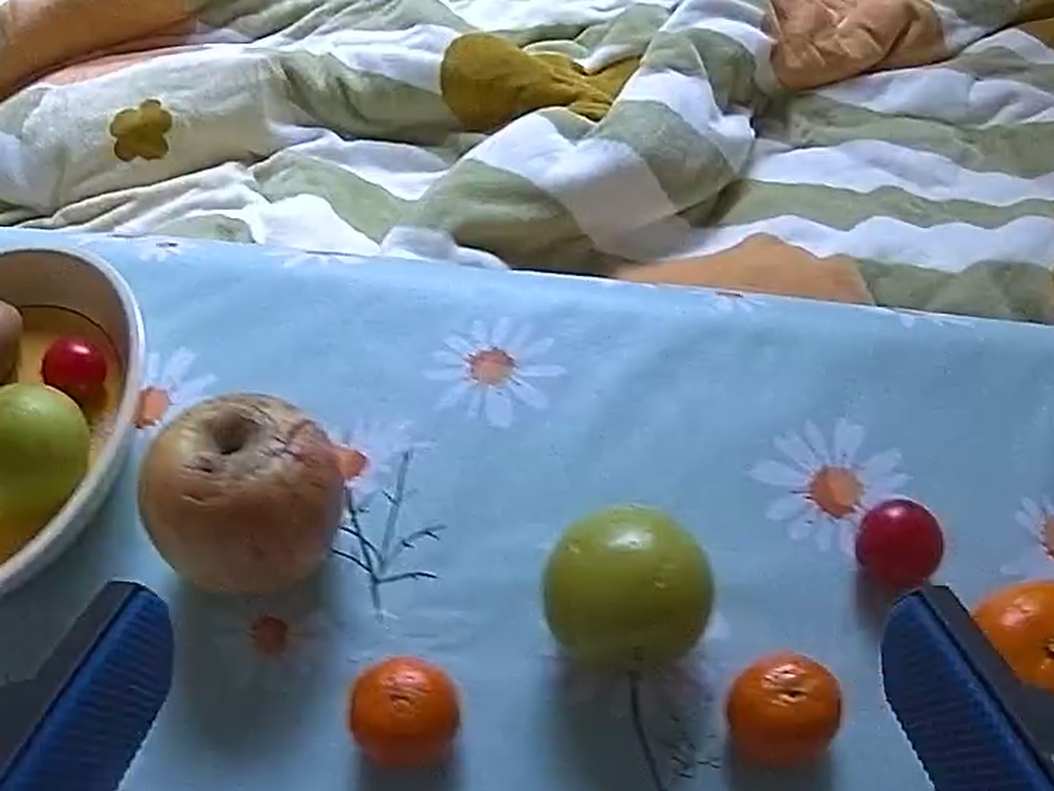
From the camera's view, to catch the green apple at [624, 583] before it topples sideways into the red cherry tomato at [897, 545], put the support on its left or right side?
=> Right
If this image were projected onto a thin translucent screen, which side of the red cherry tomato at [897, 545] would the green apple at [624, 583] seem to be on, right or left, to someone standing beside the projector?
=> Left
